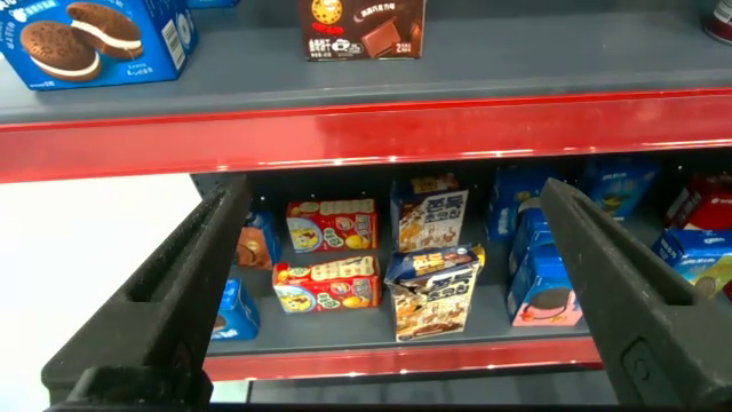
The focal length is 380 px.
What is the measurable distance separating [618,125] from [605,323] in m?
0.220

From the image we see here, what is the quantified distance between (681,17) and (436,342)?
0.463m

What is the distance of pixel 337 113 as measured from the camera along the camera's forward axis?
0.253m

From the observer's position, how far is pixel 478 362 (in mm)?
563

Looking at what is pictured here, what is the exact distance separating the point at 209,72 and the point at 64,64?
0.321 feet

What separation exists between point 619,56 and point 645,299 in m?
0.280

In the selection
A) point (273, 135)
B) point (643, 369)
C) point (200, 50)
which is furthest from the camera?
point (200, 50)

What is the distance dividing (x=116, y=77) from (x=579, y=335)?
2.109 feet

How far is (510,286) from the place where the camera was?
598mm

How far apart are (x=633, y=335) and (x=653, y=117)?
0.241 metres

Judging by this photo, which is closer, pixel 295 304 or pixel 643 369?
pixel 643 369

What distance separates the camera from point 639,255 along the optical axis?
9.0 centimetres

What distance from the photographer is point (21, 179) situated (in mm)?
266

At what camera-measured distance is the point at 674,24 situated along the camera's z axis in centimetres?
32.0

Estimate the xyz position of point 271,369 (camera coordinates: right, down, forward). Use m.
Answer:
(-0.142, 0.240, 0.560)

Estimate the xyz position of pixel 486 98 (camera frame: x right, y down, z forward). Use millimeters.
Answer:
(82, -75, 252)

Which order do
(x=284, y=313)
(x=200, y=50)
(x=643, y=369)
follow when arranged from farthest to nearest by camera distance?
(x=284, y=313), (x=200, y=50), (x=643, y=369)

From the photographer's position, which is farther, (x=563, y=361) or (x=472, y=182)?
(x=472, y=182)

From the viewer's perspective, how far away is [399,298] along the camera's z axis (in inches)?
18.22

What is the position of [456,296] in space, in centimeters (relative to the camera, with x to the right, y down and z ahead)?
(12.0, 11.5, 49.1)

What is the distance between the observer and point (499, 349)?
1.826ft

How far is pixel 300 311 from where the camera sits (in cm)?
58.1
